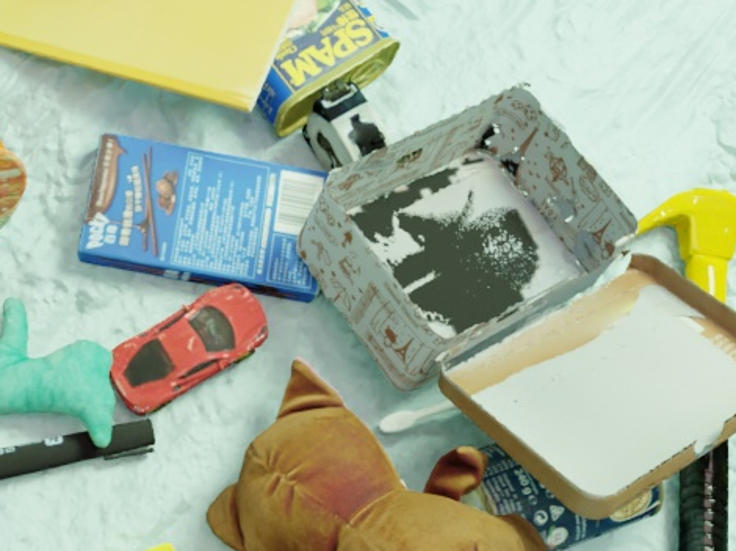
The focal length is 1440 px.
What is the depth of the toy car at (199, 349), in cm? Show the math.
Edges: (114, 390), (261, 304)
Physical size ≈ 10.7 cm
Apparent size = sqrt((261 - 114)^2 + (390 - 304)^2) = 170 px
Depth = focal length * physical size / apparent size = 1440 * 10.7 / 170 = 90.6 cm
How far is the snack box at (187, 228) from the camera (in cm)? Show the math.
Edges: (77, 243), (317, 286)
Physical size ≈ 15.9 cm
Apparent size = sqrt((317 - 77)^2 + (286 - 243)^2) = 244 px
Depth = focal length * physical size / apparent size = 1440 * 15.9 / 244 = 93.8 cm
